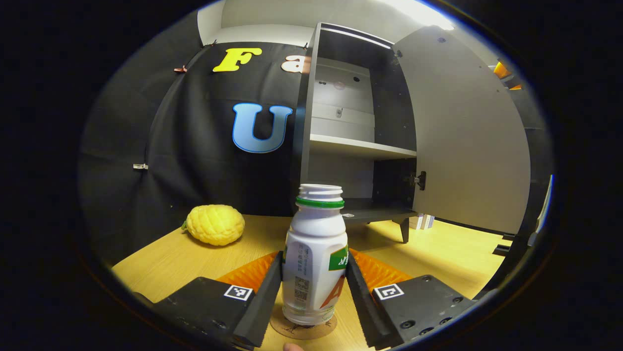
Let me know the depth of the spot at [384, 76]. Use centimetres. Number only.
54.9
Let me know the depth of the spot at [268, 243]. Use centimetres. Number only.
43.3
Let me know the depth of the spot at [337, 59]. Use centimetres. Number only.
63.0
